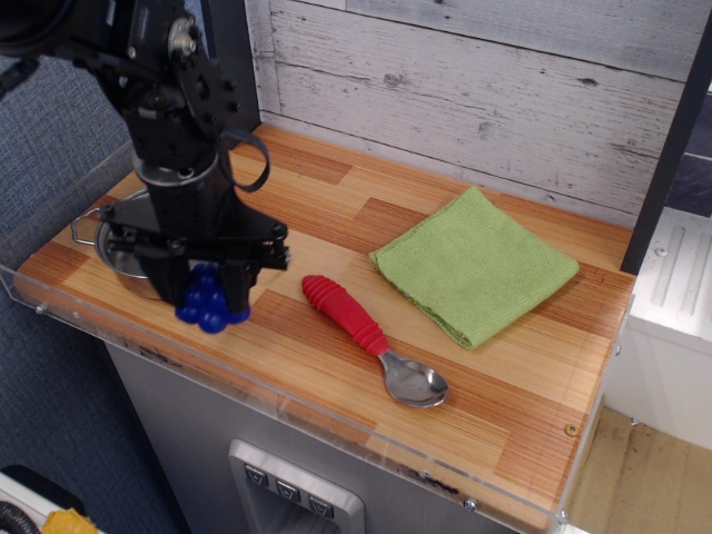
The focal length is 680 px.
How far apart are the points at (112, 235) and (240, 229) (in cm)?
7.8
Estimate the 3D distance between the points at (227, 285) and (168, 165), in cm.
8.6
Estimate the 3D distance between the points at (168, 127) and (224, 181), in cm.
6.9
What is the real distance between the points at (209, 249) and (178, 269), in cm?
4.0
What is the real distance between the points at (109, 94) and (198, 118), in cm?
4.1
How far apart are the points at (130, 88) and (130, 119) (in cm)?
2.0
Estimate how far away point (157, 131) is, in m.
0.303
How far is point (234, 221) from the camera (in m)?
0.362
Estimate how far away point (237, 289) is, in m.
0.381
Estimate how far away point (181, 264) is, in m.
0.408
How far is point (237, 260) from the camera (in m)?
0.364
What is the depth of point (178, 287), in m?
0.406
